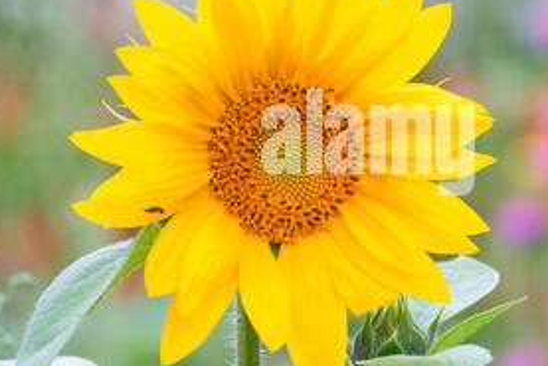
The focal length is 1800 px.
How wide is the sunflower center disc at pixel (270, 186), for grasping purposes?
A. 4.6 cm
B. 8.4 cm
A
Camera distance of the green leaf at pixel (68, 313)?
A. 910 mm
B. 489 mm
B
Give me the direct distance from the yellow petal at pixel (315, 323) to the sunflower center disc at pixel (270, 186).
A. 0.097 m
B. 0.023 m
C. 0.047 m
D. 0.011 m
C
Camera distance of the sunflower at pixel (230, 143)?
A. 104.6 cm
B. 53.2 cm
B
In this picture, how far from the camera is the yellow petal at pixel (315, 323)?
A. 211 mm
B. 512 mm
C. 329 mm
B
